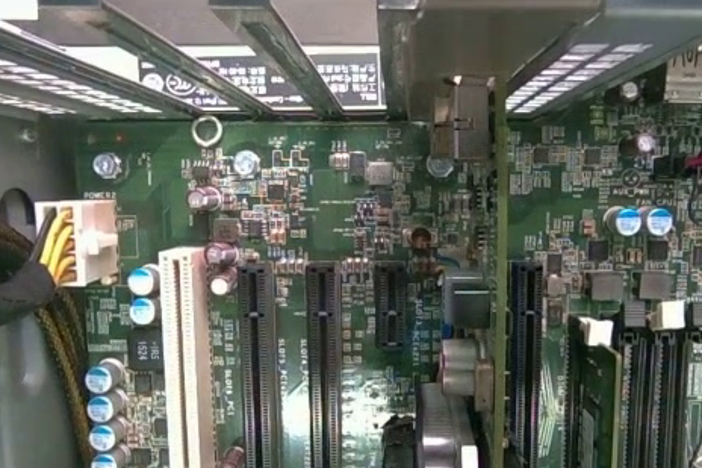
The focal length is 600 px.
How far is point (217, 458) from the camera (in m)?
0.186
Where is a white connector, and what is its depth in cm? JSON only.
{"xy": [93, 217], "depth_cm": 16.5}
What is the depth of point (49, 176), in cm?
17.5
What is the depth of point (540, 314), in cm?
17.9
